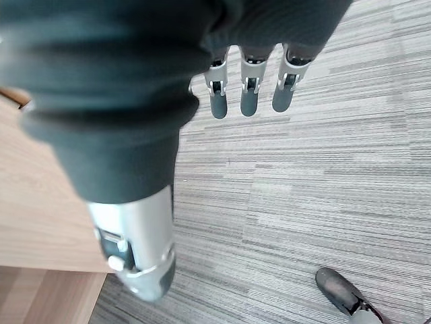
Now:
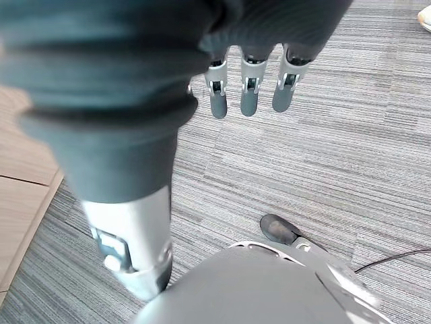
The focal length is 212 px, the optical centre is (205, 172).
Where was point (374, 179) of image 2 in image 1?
[421, 220]
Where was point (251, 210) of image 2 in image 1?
[298, 273]
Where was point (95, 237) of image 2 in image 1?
on the gripper
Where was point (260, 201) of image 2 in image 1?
[306, 262]
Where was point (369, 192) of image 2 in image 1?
[420, 235]
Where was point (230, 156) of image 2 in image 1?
[265, 217]
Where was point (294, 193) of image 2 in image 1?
[340, 248]
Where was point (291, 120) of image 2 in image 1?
[317, 172]
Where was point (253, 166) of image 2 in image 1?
[290, 224]
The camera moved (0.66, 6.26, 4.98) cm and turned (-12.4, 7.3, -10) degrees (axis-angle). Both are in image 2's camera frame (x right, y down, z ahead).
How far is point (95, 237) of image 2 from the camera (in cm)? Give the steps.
In image 1: it moves with the camera, so can't triangulate
Estimated depth ≈ 7.0 cm
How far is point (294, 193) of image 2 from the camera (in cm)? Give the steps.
In image 1: (340, 248)
Lens distortion: small
Without the rotation = (340, 248) rotated by (12.4, -7.3, 10) degrees = (289, 213)
Parallax in y = 213 − 193 = 20 px
Pixels from centre = 213 − 172 = 41 px
Depth = (focal length × move down − pixels from centre × move ahead) ÷ parallax = (212 × 6.26 − 41 × 4.98) ÷ 20 = (1327.12 − 204.18) ÷ 20 = 1122.94 ÷ 20 = 56.1 cm
